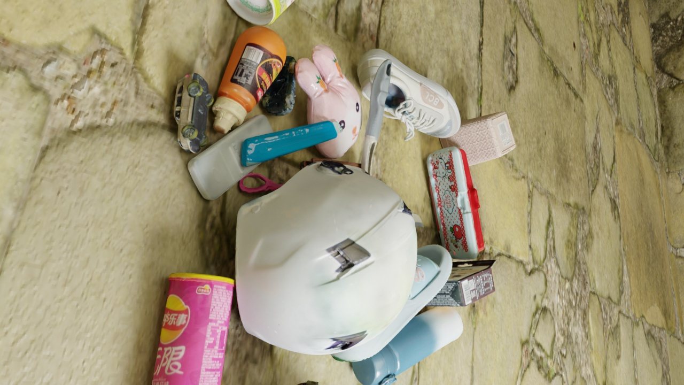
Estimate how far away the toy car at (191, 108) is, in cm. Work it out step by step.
Edge pixels: (197, 73), (186, 151)
Real span parallel to the image plane ~ 9.2 cm
Apparent span = sqrt((197 - 186)**2 + (151 - 73)**2) = 79 px
Focal length ~ 490 px
Distance from the camera = focal length * real span / apparent span = 490 * 9.2 / 79 = 57.1 cm
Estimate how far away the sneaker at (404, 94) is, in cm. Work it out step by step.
Edge pixels: (366, 51), (447, 138)
Real span parallel to the image plane ~ 20.3 cm
Apparent span = sqrt((447 - 366)**2 + (138 - 51)**2) = 119 px
Distance from the camera = focal length * real span / apparent span = 490 * 20.3 / 119 = 83.6 cm
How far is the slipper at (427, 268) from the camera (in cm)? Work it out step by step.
Edge pixels: (445, 248), (354, 361)
Real span parallel to the image plane ~ 21.1 cm
Apparent span = sqrt((445 - 354)**2 + (361 - 248)**2) = 145 px
Distance from the camera = focal length * real span / apparent span = 490 * 21.1 / 145 = 71.3 cm
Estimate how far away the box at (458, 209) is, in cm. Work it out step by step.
Edge pixels: (444, 147), (467, 259)
Real span parallel to the image plane ~ 20.7 cm
Apparent span = sqrt((467 - 444)**2 + (259 - 147)**2) = 114 px
Distance from the camera = focal length * real span / apparent span = 490 * 20.7 / 114 = 89.0 cm
